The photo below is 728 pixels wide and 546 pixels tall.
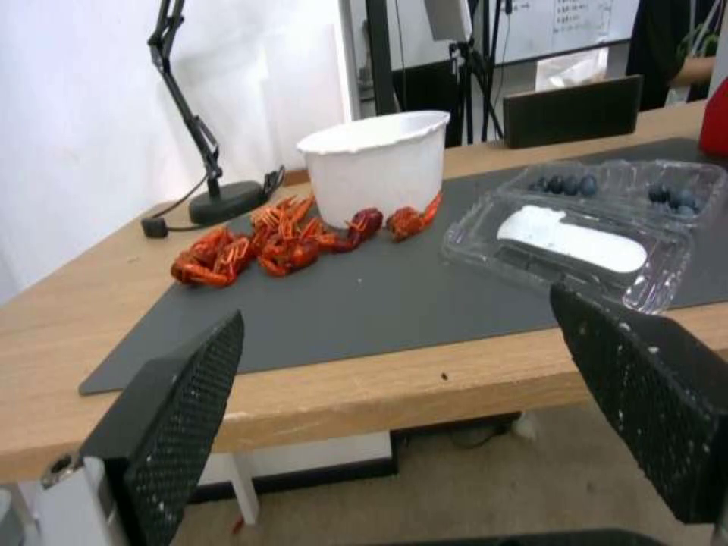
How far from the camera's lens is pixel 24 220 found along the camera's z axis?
891mm

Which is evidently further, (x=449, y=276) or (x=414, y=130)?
(x=414, y=130)

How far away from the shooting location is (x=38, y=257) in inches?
36.27

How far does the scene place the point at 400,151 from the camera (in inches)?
17.65

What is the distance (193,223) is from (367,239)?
0.387 metres

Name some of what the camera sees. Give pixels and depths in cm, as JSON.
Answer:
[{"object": "takeout container", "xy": [668, 189], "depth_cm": 37.0}, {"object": "white bowl", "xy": [374, 174], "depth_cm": 45.6}]

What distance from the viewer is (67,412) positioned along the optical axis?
0.994 feet

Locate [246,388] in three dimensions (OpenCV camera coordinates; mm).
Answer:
(-86, 64, 285)

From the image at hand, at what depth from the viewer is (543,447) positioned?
3.746ft

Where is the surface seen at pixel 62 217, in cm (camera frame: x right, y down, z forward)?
(-71.2, -11.1, 89.2)

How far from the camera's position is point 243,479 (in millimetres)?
1095

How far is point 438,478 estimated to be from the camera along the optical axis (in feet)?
3.659

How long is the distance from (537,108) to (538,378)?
58.2 centimetres

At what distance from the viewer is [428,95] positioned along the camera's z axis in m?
2.578

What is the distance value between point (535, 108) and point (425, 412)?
613 mm

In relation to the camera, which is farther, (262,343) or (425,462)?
(425,462)

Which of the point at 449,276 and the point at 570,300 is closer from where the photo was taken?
the point at 570,300

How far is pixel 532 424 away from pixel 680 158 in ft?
2.847
